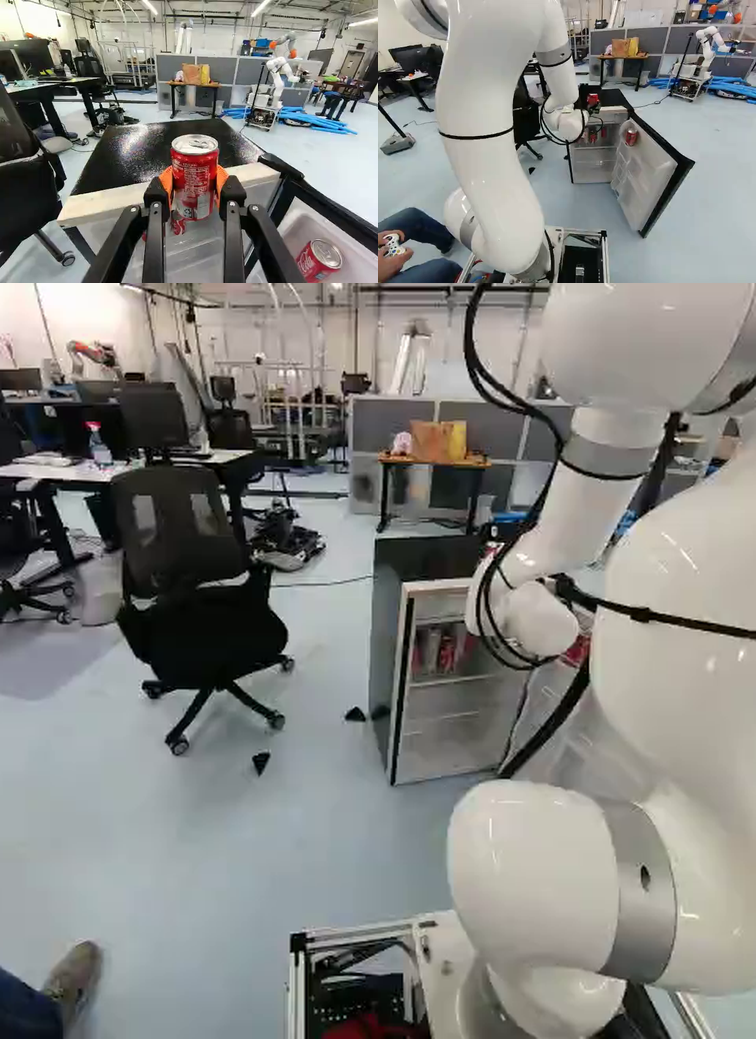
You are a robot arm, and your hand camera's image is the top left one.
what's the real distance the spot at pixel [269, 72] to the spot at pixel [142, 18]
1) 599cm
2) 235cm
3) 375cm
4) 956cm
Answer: 1) 599cm
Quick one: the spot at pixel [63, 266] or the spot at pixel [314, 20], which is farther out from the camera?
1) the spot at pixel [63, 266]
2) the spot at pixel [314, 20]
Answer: 2) the spot at pixel [314, 20]
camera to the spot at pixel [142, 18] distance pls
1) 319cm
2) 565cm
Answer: 2) 565cm
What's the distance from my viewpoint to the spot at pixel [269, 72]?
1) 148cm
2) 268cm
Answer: 2) 268cm
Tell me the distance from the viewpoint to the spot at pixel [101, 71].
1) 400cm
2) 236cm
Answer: 2) 236cm
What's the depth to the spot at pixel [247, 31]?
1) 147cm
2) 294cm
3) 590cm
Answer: 3) 590cm
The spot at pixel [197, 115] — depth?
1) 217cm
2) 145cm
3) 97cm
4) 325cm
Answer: 4) 325cm
